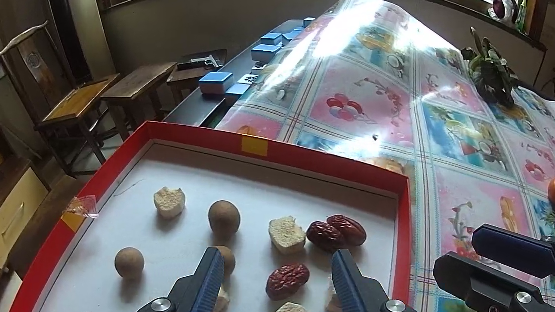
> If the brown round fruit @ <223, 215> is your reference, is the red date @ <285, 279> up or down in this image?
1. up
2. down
2
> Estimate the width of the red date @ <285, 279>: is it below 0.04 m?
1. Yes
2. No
1
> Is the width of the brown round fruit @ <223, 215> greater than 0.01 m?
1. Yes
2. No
1
